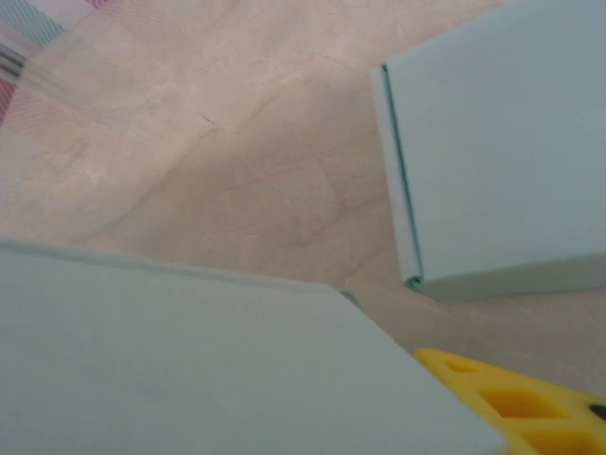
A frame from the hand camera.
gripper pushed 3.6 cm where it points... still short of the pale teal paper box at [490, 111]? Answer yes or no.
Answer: yes
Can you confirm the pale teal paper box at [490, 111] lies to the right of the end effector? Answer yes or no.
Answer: yes
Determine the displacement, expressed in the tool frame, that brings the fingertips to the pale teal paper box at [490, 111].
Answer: 6.8 cm right; 5.2 cm up; 7.1 cm forward
